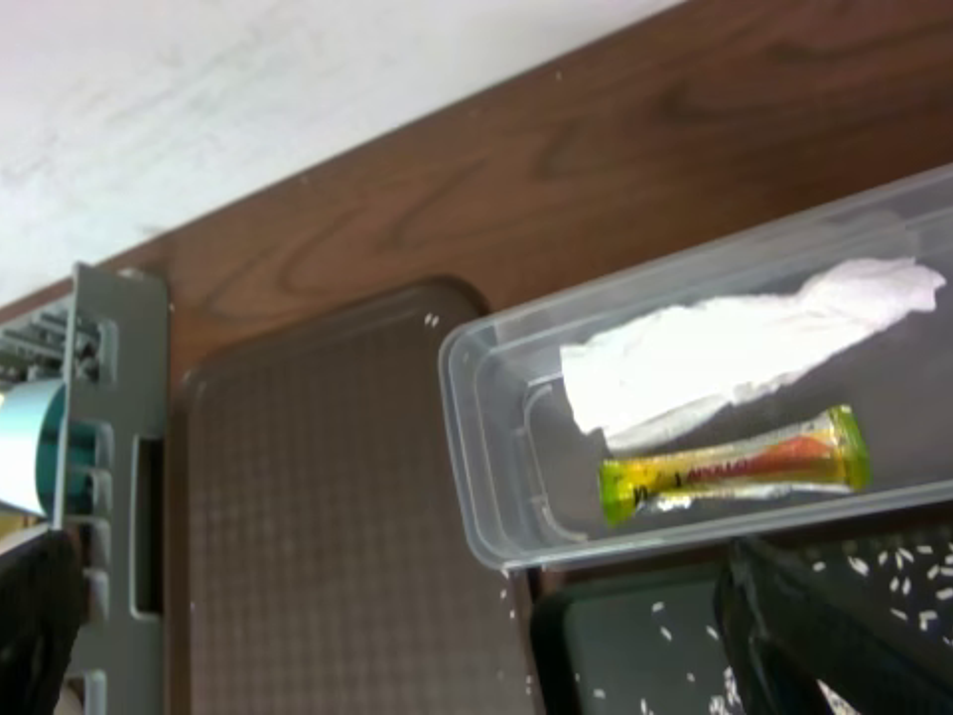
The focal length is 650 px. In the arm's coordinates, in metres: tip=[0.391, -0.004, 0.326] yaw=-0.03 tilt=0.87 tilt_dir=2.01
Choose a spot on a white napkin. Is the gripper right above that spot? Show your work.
White napkin: at (711, 354)
Going straight down, the gripper lands at: (663, 577)
Error right in the picture ≈ 0.042 m
Error up in the picture ≈ 0.119 m
Picture right, in the arm's axes = (cos(yaw), sin(yaw)) = (cos(-0.03), sin(-0.03)) = (1.000, -0.030)
Picture up, in the arm's axes = (-sin(yaw), cos(yaw)) = (0.030, 1.000)
Move = error right × picture right + error up × picture up = 0.042 × (1.000, -0.030) + 0.119 × (0.030, 1.000) = (0.046, 0.118) m
Goal = tip + move = (0.391, -0.004) + (0.046, 0.118) = (0.437, 0.114) m
Length of the move = √(0.046² + 0.118²) = 0.127 m
Lined up (within 0.02 m)? 0.127 ≥ 0.02, so no
